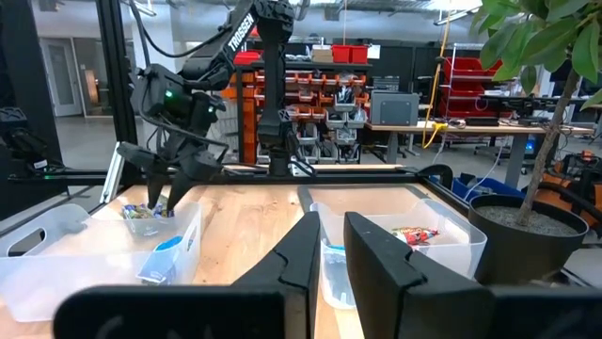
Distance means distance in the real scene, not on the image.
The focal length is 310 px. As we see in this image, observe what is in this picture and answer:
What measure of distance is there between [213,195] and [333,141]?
188.8 cm

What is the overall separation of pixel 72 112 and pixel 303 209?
4.949 meters

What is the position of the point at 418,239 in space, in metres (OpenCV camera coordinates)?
(0.165, 0.097, 0.430)

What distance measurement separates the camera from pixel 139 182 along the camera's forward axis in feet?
2.353

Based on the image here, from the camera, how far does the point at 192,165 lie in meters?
0.474

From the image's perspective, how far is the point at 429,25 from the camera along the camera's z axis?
4216 mm

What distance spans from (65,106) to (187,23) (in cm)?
205.0

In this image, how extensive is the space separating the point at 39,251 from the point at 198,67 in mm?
341

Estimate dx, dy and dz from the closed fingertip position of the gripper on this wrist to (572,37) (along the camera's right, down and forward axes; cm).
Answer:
(21.4, -12.9, 14.1)

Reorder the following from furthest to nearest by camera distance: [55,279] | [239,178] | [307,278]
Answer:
[239,178] > [55,279] > [307,278]

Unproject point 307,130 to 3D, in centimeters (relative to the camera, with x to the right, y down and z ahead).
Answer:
(4.6, -33.5, 254.0)

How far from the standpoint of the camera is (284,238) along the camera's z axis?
83 mm

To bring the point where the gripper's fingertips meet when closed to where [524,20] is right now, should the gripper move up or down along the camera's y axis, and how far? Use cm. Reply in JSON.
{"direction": "up", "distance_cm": 15.6}

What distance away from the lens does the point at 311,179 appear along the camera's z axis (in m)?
0.775

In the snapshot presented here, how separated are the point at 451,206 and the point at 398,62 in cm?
361.9

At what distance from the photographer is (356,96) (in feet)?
8.073

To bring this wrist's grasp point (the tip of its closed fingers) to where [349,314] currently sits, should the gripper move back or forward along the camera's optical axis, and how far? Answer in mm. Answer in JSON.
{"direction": "forward", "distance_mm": 230}

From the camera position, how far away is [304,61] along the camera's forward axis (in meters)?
2.380

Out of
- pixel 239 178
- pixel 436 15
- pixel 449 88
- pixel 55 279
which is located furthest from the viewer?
pixel 436 15

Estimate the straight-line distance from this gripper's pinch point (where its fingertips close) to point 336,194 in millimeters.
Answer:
605

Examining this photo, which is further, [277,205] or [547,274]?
[277,205]

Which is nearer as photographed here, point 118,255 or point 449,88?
point 118,255

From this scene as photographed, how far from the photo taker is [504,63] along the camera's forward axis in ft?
0.952

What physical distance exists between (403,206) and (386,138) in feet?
7.037

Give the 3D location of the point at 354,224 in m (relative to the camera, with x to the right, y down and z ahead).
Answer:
(0.016, 0.016, 0.091)

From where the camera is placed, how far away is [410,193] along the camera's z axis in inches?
28.51

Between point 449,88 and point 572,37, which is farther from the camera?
point 449,88
